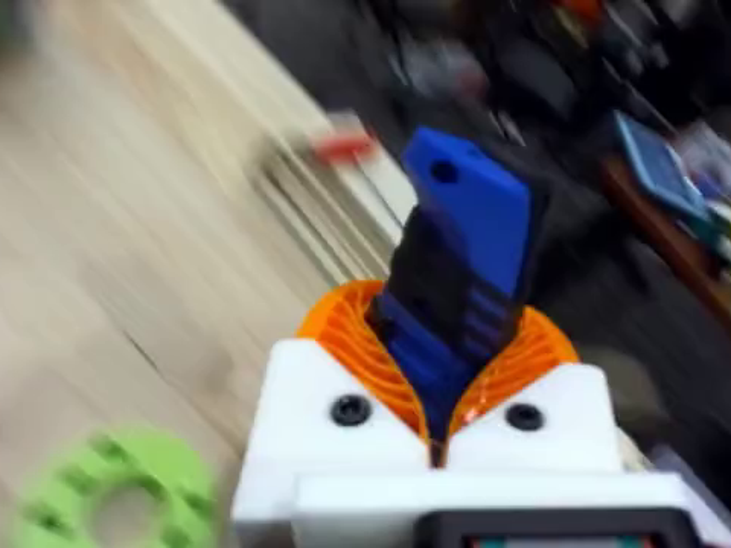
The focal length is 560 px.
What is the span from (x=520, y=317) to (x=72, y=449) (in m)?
0.256

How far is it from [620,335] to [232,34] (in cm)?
218.1

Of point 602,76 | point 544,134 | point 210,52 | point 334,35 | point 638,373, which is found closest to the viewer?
point 210,52

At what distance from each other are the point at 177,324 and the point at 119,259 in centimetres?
5.8

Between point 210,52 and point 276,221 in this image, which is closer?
point 276,221

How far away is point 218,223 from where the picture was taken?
0.443 meters

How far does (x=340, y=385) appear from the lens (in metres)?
0.138

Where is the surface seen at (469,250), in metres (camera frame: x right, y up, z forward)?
(0.030, 0.007, 0.160)

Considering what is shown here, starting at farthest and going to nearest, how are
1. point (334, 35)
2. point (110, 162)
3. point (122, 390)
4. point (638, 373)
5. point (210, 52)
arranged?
point (334, 35) > point (638, 373) > point (210, 52) > point (110, 162) > point (122, 390)

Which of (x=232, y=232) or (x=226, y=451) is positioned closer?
(x=226, y=451)

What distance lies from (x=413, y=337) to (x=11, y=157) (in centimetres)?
34.3

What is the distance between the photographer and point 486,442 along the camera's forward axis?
0.122 meters

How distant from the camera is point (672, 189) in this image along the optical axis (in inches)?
49.91

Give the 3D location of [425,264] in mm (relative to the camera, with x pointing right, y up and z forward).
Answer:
(18, 3, 166)

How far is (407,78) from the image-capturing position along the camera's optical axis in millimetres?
2554

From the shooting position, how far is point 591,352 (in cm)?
200.3

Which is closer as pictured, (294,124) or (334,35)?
(294,124)

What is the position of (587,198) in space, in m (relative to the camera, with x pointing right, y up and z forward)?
(1.196, 0.408, 2.907)

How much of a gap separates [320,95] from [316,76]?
4.62 inches

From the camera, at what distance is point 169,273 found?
0.396 m

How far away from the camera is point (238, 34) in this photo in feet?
1.996

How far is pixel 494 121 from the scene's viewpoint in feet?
9.459

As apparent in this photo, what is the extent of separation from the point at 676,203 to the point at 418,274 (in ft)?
4.216
